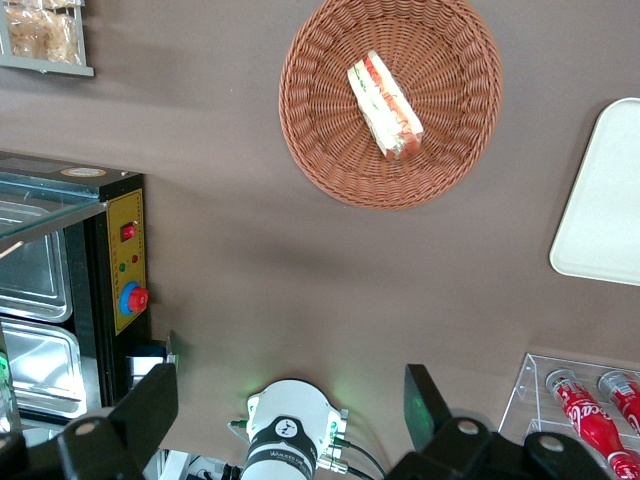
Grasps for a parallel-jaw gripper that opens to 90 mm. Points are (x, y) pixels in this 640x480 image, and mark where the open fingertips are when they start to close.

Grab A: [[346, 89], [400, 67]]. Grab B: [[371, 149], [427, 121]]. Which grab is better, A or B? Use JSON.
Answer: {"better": "B", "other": "slips"}

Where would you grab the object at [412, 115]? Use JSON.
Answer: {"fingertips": [[368, 148], [429, 117]]}

